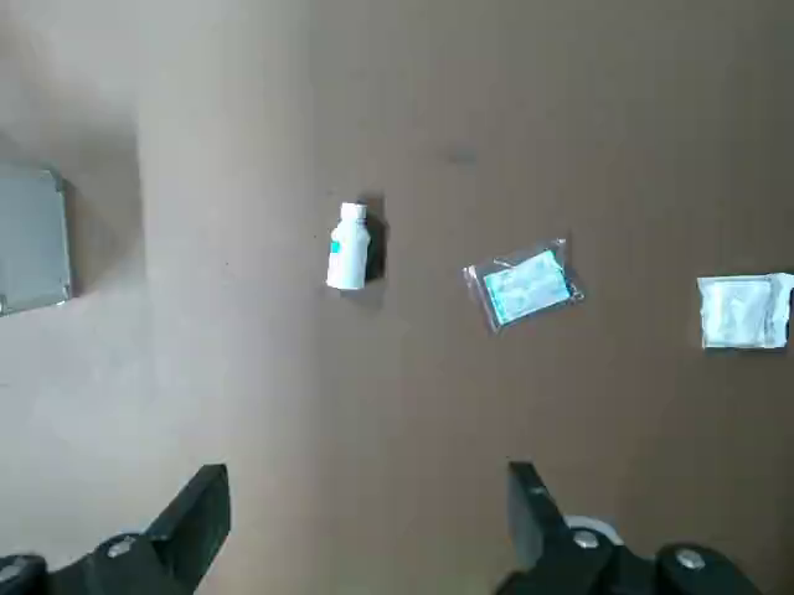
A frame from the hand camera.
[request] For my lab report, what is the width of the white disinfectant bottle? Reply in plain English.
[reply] 4.1 cm, roughly.
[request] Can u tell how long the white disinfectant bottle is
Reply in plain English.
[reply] I'd say 10.0 cm.
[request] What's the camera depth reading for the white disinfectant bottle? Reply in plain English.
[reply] Approximately 54.9 cm.
